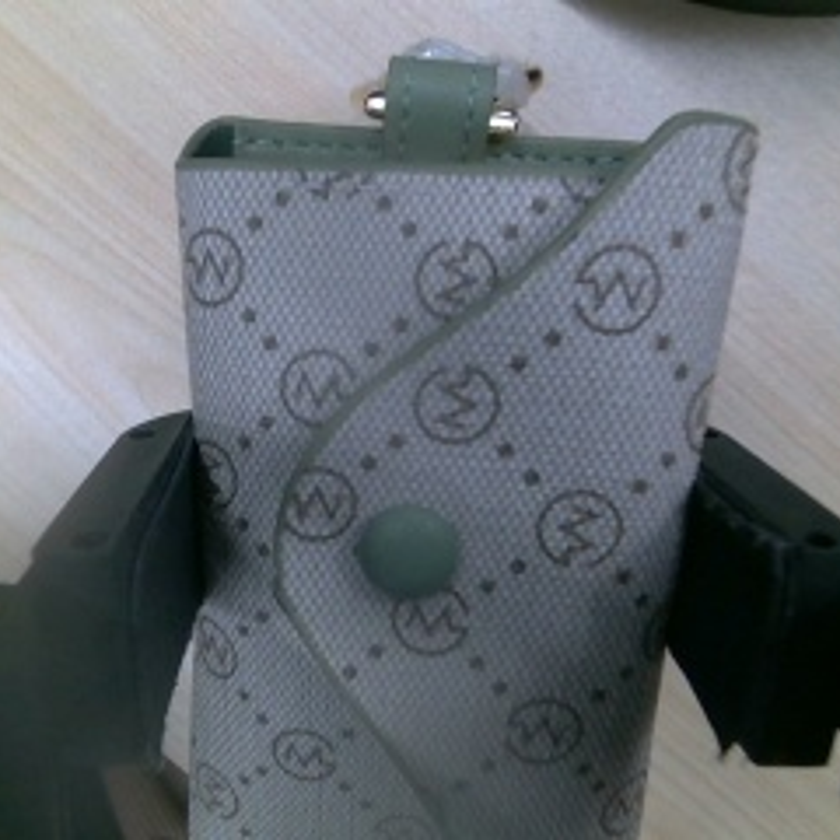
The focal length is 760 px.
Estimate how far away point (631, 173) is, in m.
0.066
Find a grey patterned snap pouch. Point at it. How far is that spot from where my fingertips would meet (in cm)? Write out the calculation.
Where the fingertips would meet: at (405, 463), depth ≈ 11.2 cm
Grey patterned snap pouch: at (456, 288), depth ≈ 7.1 cm
Ahead = object depth − fingertip depth = 7.1 − 11.2 = -4.1 cm
Right of the fingertips ≈ 0.2 cm
Down from the fingertips ≈ -1.9 cm
Straight-line distance = √(ahead² + right² + down²) = √((-4.1)² + 0.2² + (-1.9)²) = 4.5 cm
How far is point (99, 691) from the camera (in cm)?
6.8
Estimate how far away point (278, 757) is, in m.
0.086
